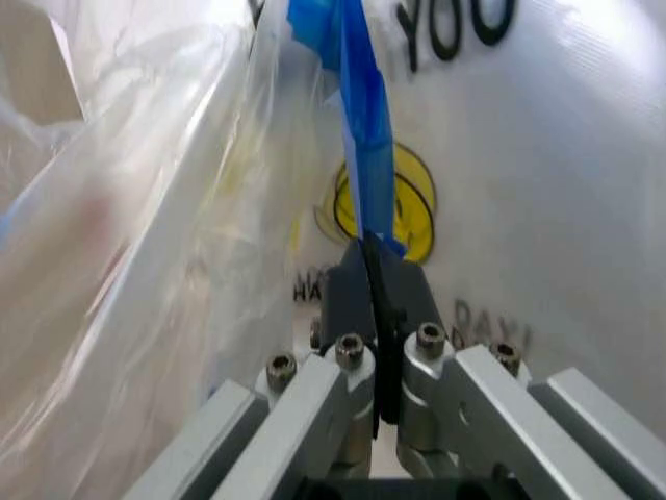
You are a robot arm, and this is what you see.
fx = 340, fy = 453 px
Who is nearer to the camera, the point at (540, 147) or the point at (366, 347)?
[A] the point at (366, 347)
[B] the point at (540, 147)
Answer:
A
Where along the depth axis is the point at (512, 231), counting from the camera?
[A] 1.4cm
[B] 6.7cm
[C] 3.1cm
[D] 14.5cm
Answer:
D
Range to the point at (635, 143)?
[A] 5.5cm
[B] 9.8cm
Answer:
B
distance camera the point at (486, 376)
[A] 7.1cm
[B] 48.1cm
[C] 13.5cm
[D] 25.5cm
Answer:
A
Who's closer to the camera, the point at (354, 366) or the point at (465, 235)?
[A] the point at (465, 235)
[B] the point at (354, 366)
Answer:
B
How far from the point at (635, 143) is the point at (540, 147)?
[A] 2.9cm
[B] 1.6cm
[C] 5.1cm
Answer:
A
